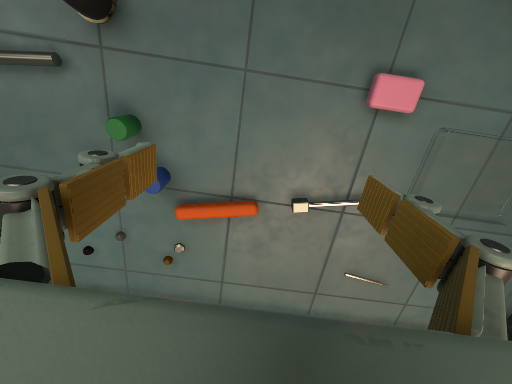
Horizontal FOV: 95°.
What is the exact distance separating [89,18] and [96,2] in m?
0.034

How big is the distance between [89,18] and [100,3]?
1.28 inches

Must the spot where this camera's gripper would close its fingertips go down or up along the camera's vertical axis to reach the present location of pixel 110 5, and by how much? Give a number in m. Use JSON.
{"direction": "up", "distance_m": 0.198}

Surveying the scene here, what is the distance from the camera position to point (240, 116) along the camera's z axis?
319 millimetres

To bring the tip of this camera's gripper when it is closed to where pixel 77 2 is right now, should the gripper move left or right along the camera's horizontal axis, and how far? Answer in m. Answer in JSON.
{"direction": "left", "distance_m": 0.185}

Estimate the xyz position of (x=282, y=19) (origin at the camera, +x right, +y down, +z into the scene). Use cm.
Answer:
(3.1, -20.2, 27.4)

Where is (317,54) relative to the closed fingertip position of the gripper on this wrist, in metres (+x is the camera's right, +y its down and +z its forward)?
(0.071, -0.156, 0.088)

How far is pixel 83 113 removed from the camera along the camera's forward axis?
0.321 metres

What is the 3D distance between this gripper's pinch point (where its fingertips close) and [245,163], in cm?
15.1

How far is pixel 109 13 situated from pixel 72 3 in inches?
1.52

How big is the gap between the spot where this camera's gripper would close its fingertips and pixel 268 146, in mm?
146

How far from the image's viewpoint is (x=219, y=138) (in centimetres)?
33.2

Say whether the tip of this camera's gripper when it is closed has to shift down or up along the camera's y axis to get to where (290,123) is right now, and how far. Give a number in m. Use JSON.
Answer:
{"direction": "up", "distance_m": 0.082}

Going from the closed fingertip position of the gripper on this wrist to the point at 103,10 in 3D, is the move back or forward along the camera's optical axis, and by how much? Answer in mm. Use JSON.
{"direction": "forward", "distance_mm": 61}

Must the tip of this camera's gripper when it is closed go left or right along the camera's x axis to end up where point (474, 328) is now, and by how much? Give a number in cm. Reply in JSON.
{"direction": "right", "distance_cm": 5.6}

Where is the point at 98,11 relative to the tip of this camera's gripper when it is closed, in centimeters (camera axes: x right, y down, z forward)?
(-17.8, -18.6, 5.8)

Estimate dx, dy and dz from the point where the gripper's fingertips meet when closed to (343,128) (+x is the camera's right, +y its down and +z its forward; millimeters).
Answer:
(116, -75, 123)

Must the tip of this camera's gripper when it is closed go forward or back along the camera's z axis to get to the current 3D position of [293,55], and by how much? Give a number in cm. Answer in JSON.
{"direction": "forward", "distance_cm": 8.9}

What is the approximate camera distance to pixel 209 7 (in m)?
0.270

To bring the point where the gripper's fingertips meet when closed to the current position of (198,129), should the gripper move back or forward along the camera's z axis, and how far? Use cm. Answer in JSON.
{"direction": "forward", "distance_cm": 12.7}
